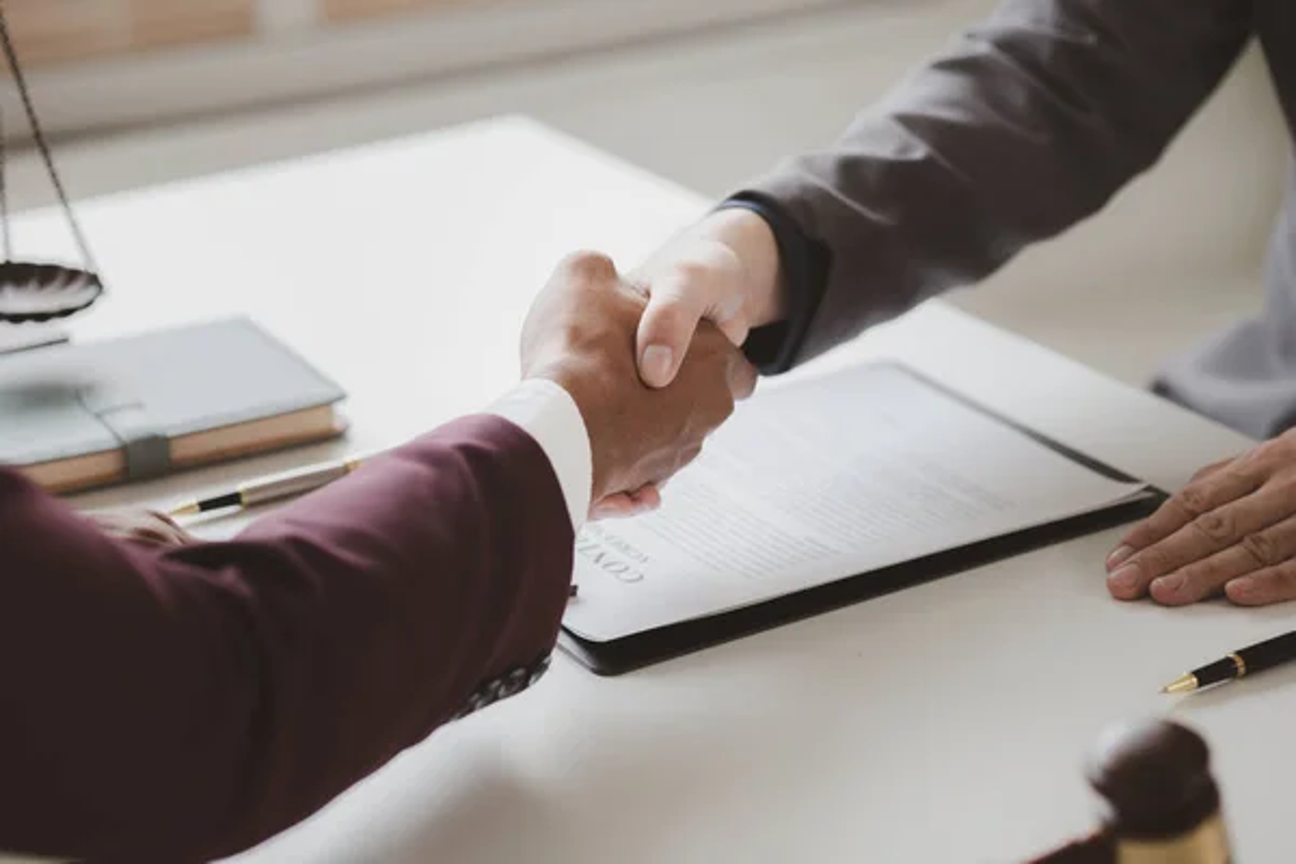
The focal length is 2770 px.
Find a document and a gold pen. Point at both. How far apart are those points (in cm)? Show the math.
Document: at (824, 500), depth: about 133.2 cm
Gold pen: at (273, 487), depth: about 134.5 cm
Offset across the image: about 26.7 cm
Depth offset = 134.5 - 133.2 = 1.3 cm
Straight-line distance = sqrt(offset across the image^2 + depth offset^2) = sqrt(26.7^2 + 1.3^2) = 26.7 cm
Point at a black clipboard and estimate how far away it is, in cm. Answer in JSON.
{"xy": [860, 584], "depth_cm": 126.0}
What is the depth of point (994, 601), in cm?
125.5
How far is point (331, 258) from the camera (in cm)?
171.6
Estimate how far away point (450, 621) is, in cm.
108.6
